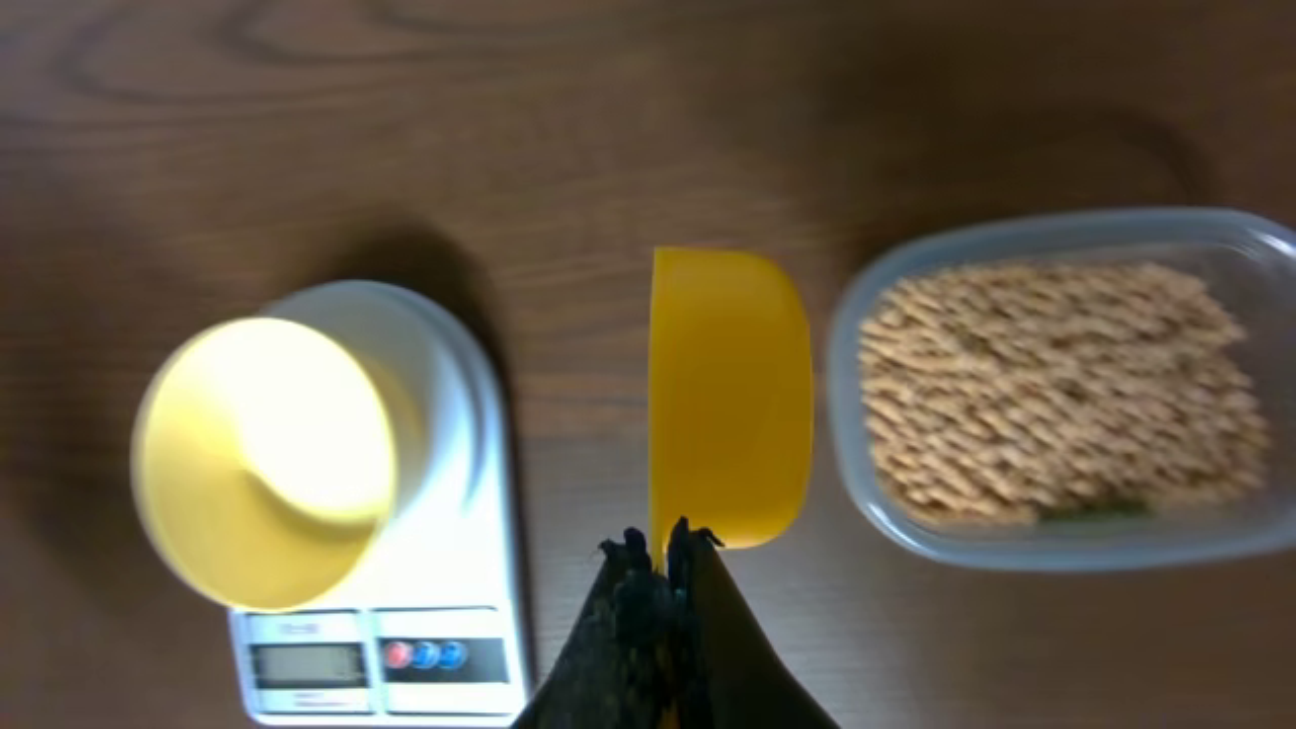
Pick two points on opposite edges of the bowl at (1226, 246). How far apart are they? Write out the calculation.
Actual size ≈ 12.2 cm
Edge pixels: (1061, 215), (1061, 570)
Apparent size = 570 − 215 = 355 px
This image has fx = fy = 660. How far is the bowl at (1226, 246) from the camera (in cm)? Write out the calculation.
Depth = focal length × actual size ÷ apparent size = 660 × 12.2 ÷ 355 = 22.7 cm
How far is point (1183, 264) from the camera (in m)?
0.241
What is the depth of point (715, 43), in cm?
32.2
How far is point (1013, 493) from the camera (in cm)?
23.8
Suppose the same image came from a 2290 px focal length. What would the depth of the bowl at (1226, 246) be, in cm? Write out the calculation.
Depth = focal length × actual size ÷ apparent size = 2290 × 12.2 ÷ 355 = 78.7 cm
